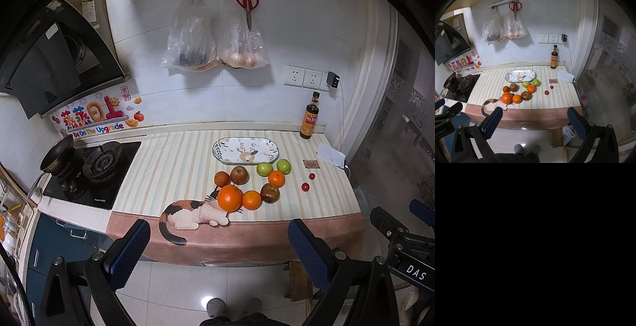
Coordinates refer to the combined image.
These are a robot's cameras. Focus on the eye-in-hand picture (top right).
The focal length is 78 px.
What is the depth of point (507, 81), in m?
0.67
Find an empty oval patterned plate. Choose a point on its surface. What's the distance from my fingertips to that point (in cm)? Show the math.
Where the fingertips would meet: pixel (535, 106), depth ≈ 12.9 cm
Empty oval patterned plate: pixel (520, 76), depth ≈ 70.2 cm
Ahead = object depth - fingertip depth = 70.2 - 12.9 = 57.3 cm
Right of the fingertips ≈ -13.3 cm
Down from the fingertips ≈ -11.8 cm
Straight-line distance = √(ahead² + right² + down²) = √(57.3² + (-13.3)² + (-11.8)²) = 60.0 cm
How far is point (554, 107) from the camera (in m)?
0.50
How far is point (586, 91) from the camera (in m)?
0.61
